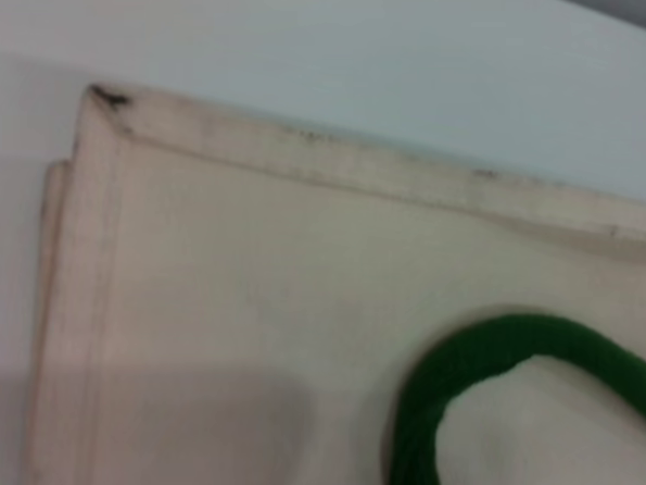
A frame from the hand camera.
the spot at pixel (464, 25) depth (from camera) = 27.8 centimeters.
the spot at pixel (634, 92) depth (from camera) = 32.9 centimeters.
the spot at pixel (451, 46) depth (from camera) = 27.1 centimeters.
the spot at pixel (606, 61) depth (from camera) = 32.3 centimeters.
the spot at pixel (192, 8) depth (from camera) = 21.7 centimeters.
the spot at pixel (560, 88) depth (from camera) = 30.1 centimeters.
